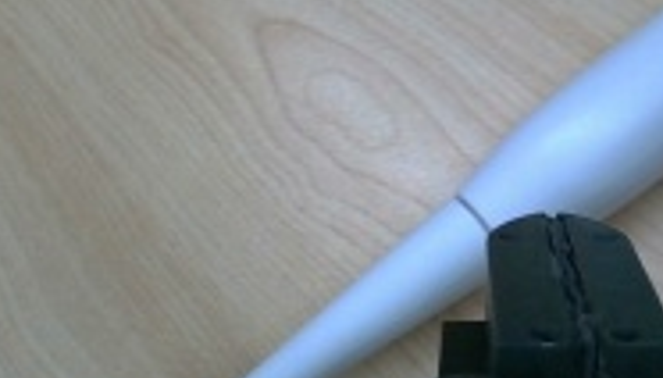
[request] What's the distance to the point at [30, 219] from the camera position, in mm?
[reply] roughly 176mm
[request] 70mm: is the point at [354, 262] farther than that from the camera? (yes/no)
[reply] yes
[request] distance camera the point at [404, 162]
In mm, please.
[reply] roughly 157mm
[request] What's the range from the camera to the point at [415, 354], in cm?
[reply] roughly 14.0cm
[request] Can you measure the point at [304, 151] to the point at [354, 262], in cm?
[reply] roughly 2.7cm
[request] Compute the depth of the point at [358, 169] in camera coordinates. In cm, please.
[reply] roughly 15.9cm
